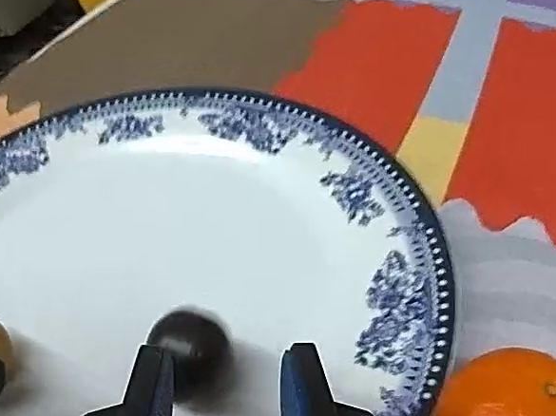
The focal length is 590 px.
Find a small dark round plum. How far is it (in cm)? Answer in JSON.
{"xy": [193, 337], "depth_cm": 15.1}
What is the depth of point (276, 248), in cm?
19.9
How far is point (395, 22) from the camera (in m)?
0.321
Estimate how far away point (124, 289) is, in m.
0.197
